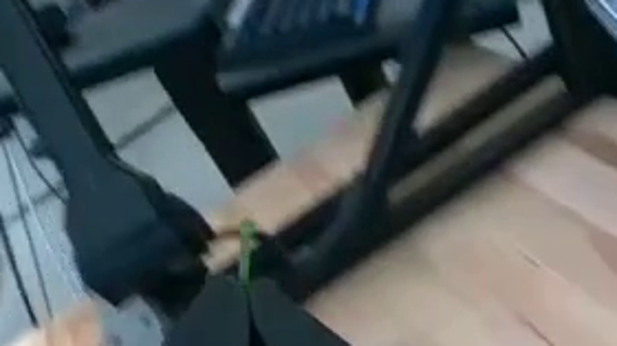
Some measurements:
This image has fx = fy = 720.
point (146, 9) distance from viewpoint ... 794 millimetres
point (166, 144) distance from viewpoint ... 2500 millimetres
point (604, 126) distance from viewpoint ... 578 millimetres
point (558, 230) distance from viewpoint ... 523 millimetres
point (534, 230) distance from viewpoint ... 531 millimetres
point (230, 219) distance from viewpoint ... 671 millimetres
